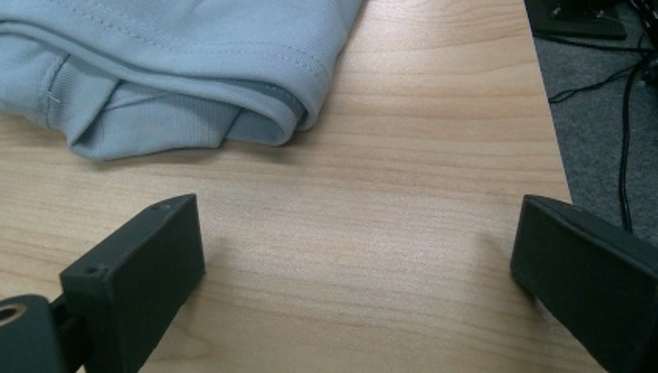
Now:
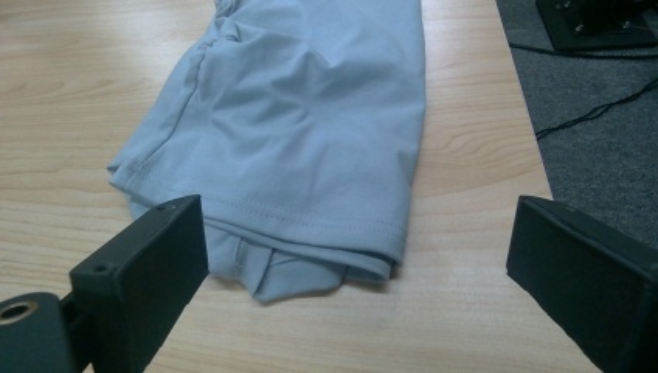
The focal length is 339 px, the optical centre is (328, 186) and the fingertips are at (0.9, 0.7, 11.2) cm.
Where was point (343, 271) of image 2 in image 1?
[226, 126]
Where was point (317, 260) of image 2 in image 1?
[183, 99]
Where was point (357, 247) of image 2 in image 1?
[245, 75]
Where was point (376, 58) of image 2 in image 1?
out of view
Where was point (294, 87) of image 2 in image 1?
out of view
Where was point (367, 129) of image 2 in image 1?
out of view
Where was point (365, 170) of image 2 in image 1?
out of view
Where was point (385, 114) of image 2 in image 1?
out of view
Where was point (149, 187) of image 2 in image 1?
out of view
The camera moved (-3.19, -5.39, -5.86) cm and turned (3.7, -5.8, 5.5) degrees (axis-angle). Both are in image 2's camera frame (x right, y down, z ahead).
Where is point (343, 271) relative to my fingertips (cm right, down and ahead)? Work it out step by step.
In image 1: (226, 126)
Lens distortion: small
Corrected for the turn = (226, 126) rotated by (-3.7, 5.8, -5.5) degrees = (259, 158)
Disparity in y = 158 - 271 = -113 px
Pixels from centre = 158 - 186 = -28 px
Depth = (focal length * move down - pixels from centre * move ahead) / disparity = (339 * (-5.39) - (-28) * (-5.86)) / (-113) = (-1827.21 - 164.08) / (-113) = -1991.29 / (-113) = 17.6 cm
Right of the camera = (x - centre x) * depth / focal length = (343 - 328) * 17.6 / 339 = 0.8 cm
Down from the camera = (y - centre y) * depth / focal length = (271 - 186) * 17.6 / 339 = 4.4 cm
From the fingertips = (right, down, depth) - fingertips = (0.8, 4.4, 17.6) - (0.9, 0.7, 11.2) = (-0.1, 3.7, 6.4) cm
Between the fingers? no
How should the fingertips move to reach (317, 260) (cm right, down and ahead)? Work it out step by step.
In image 1: (183, 99)
Lens distortion: small
Corrected for the turn = (183, 99) rotated by (-3.7, 5.8, -5.5) degrees = (217, 137)
Disparity in y = 137 - 260 = -123 px
Pixels from centre = 137 - 186 = -49 px
Depth = (focal length * move down - pixels from centre * move ahead) / disparity = (339 * (-5.39) - (-49) * (-5.86)) / (-123) = (-1827.21 - 287.14) / (-123) = -2114.35 / (-123) = 17.2 cm
Right of the camera = (x - centre x) * depth / focal length = (317 - 328) * 17.2 / 339 = -0.6 cm
Down from the camera = (y - centre y) * depth / focal length = (260 - 186) * 17.2 / 339 = 3.8 cm
From the fingertips = (right, down, depth) - fingertips = (-0.6, 3.8, 17.2) - (0.9, 0.7, 11.2) = (-1.5, 3.1, 6.0) cm
Between the fingers? no
